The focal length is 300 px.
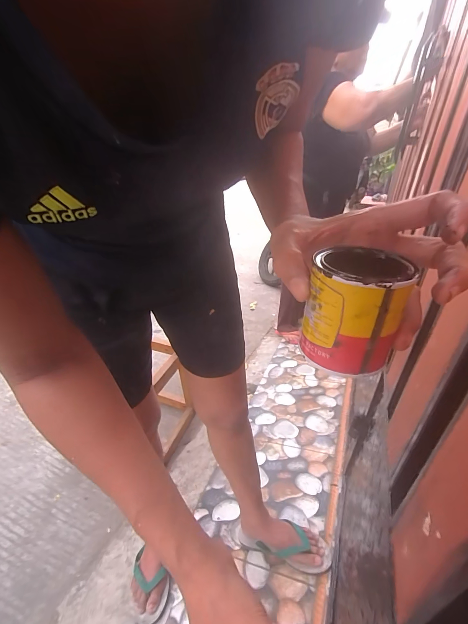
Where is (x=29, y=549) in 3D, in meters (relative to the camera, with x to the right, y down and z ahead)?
(-0.577, 0.676, 0.793)

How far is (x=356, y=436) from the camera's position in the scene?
764 millimetres

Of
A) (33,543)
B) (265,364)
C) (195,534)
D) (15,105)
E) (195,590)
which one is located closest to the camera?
(15,105)

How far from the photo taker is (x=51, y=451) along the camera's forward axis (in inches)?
44.46

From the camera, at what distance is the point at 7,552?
2.568ft

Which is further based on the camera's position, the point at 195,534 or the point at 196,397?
the point at 196,397

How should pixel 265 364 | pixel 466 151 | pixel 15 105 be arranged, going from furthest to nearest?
pixel 265 364 → pixel 466 151 → pixel 15 105

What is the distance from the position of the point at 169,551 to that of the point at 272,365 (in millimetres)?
1360

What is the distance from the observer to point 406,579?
0.854ft

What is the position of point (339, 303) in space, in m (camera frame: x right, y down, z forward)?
(0.056, -0.003, 0.158)

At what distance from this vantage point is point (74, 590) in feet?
2.348

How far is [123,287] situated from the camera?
465mm

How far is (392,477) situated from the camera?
0.382 meters

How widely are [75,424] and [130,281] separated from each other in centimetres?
26.4

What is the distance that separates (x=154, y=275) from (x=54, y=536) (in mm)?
899

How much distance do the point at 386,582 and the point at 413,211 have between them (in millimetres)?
424

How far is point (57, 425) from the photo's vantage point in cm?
23.8

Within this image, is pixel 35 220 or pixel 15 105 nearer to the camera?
pixel 15 105

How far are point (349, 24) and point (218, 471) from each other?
1088 mm

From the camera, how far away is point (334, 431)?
107.5 cm

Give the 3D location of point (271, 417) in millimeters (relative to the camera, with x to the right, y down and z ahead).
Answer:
(159, 448, 1191)

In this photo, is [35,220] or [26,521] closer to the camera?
[35,220]

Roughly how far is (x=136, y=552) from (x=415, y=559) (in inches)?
32.42
